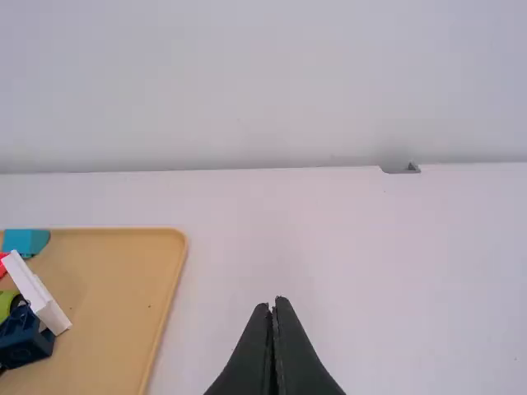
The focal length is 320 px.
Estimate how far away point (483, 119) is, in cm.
56.8
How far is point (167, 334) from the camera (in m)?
0.295
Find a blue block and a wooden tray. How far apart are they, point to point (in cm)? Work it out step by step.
Blue block: at (28, 242), depth ≈ 37.2 cm
Wooden tray: at (110, 277), depth ≈ 35.0 cm
Difference in the image plane ≈ 11.4 cm
Depth difference = 37.2 - 35.0 = 2.2 cm
Straight-line distance = sqrt(difference in the image plane^2 + depth difference^2) = sqrt(11.4^2 + 2.2^2) = 11.6 cm
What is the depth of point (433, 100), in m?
0.545
